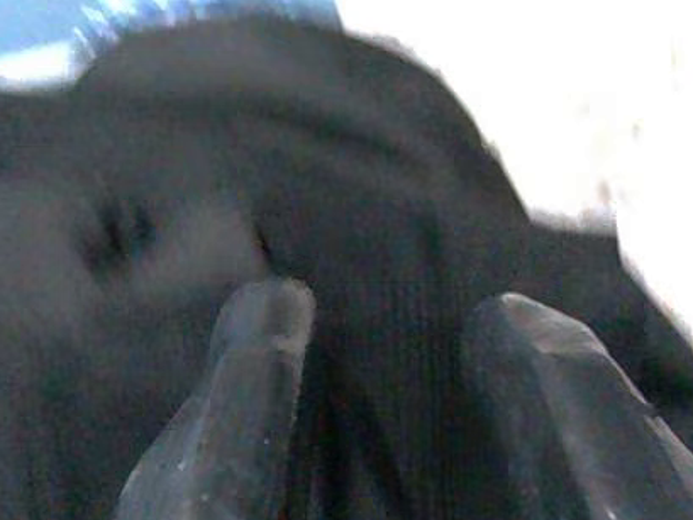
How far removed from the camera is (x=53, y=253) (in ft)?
0.349

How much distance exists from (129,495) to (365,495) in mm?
46

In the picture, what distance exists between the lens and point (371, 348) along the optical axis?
10.6 cm

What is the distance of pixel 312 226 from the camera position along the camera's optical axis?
11.6cm

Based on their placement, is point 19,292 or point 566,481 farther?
point 19,292

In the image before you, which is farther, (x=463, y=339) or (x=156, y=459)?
(x=463, y=339)

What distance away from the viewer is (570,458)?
0.199ft

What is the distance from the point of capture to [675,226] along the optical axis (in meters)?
0.843

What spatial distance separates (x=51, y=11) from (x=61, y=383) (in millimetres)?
202

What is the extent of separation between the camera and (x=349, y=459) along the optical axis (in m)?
0.100

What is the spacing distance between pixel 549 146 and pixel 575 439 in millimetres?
910

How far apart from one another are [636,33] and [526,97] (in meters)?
0.198

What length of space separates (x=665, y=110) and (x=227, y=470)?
0.995 m

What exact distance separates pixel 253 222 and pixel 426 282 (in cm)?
3.0

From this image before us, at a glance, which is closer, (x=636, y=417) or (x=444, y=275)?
(x=636, y=417)

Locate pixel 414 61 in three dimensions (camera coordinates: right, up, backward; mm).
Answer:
(15, 44, -153)

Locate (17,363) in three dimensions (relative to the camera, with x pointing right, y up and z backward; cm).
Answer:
(-4.7, -1.5, -9.8)

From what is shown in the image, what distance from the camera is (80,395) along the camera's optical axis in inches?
3.85

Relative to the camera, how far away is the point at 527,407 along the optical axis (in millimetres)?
70

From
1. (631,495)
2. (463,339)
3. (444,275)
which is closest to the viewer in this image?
(631,495)

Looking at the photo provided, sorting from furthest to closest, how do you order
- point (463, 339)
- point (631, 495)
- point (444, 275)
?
point (444, 275) → point (463, 339) → point (631, 495)

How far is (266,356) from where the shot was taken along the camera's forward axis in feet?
0.242

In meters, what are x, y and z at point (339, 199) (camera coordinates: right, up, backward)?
(-0.001, 0.011, -0.122)
